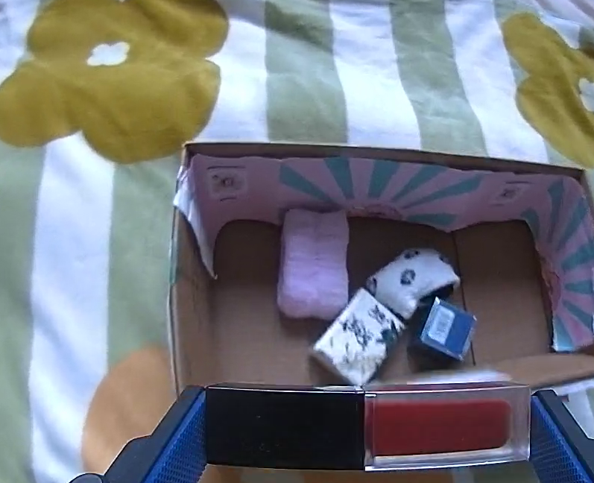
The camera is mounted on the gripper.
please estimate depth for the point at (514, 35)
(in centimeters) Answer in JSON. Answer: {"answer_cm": 49.5}
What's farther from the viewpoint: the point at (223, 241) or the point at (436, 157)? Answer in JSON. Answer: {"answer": "point at (223, 241)"}
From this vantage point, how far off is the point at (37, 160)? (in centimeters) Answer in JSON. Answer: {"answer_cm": 35.8}
